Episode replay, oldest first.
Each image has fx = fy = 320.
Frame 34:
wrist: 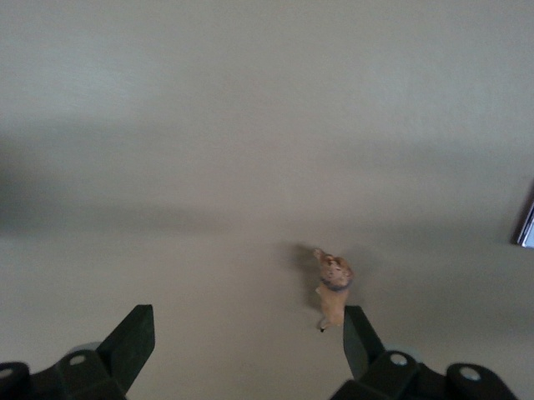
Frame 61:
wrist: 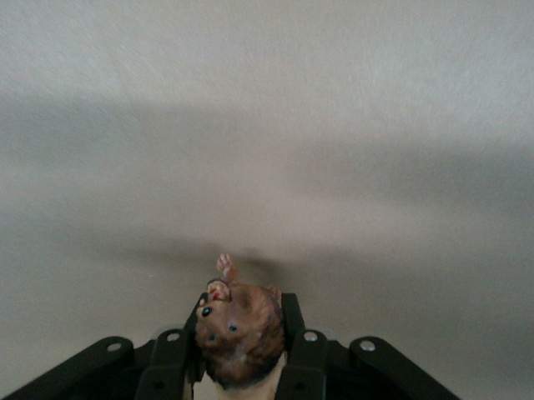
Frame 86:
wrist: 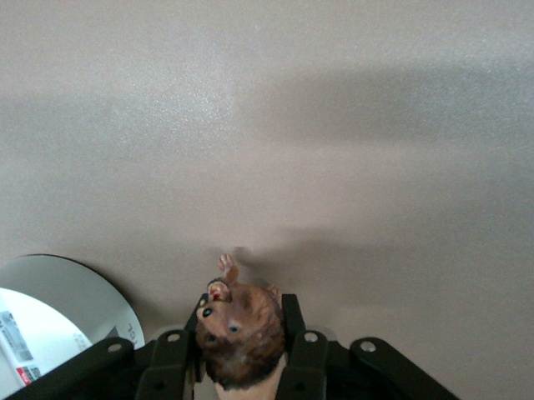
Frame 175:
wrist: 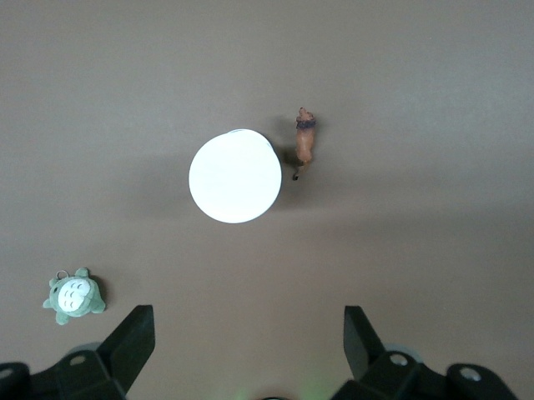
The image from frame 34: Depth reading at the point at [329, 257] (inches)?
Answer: 13.0 inches
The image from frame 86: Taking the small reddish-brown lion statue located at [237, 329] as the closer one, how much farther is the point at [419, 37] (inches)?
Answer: 1.1 inches
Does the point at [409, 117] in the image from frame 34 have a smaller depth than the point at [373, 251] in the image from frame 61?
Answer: Nope
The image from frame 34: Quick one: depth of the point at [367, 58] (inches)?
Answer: 12.8 inches
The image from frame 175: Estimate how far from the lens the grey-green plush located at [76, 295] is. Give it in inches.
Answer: 24.6 inches
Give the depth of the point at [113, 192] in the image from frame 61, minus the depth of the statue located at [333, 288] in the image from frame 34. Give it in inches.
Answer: -5.6 inches
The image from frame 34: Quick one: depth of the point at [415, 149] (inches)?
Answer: 13.8 inches
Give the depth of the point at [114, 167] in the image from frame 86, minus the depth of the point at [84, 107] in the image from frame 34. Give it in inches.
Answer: -6.4 inches
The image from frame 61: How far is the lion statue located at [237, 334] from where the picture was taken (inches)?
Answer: 4.4 inches
